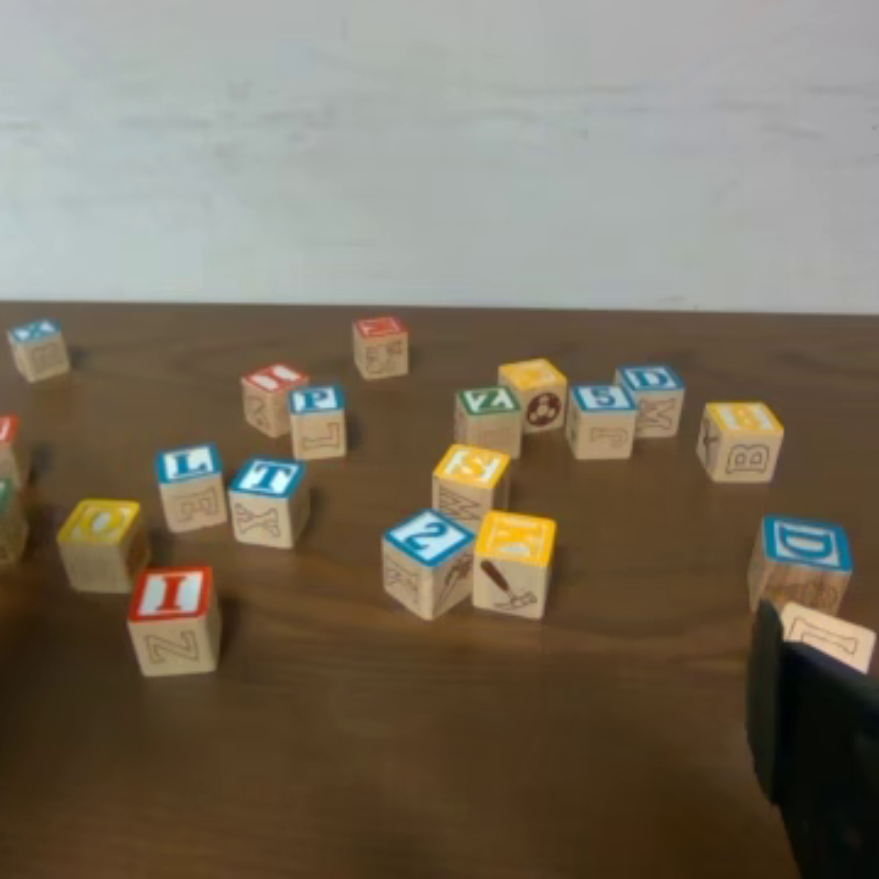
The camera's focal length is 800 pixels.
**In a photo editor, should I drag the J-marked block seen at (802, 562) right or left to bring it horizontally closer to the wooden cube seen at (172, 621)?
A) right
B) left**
B

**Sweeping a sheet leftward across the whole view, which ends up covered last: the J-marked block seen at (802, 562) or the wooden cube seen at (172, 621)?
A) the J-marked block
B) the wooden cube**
B

